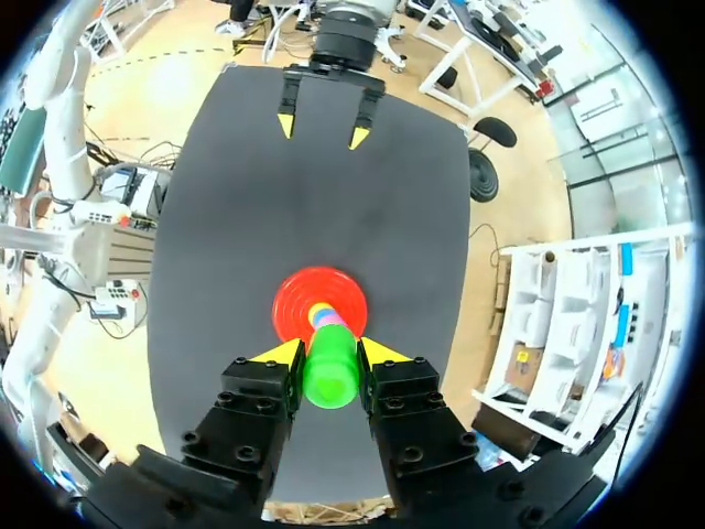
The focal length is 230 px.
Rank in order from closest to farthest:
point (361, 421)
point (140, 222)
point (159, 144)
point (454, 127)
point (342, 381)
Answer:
point (342, 381), point (361, 421), point (454, 127), point (140, 222), point (159, 144)

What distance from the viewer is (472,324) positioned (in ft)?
4.287

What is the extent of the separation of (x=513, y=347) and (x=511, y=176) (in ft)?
4.360

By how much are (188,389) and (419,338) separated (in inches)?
19.86

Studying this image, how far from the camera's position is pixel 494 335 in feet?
4.382

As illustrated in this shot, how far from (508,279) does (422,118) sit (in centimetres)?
141.0

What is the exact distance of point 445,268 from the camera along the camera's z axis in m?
0.471

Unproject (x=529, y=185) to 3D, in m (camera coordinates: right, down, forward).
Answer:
(1.697, -0.642, 1.491)

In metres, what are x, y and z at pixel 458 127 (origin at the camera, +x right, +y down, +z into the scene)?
(0.329, -0.359, 0.507)

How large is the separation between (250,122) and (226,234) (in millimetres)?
241

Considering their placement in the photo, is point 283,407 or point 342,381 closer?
point 283,407

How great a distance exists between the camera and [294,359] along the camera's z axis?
94 millimetres

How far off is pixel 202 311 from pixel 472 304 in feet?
4.825

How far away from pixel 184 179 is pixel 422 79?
1906 millimetres

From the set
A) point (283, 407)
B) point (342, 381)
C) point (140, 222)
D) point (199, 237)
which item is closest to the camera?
point (283, 407)

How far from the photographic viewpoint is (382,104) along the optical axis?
1.521 ft

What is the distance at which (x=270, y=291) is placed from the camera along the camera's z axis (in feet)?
1.321

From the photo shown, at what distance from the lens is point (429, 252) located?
464 millimetres

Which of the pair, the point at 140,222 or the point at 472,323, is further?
the point at 472,323

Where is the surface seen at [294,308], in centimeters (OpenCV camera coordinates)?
(-7.6, 8.6, 38.6)

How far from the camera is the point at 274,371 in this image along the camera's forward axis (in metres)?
0.080

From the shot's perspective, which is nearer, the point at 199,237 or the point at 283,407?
the point at 283,407

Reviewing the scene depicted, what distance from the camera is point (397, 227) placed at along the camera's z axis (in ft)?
1.485
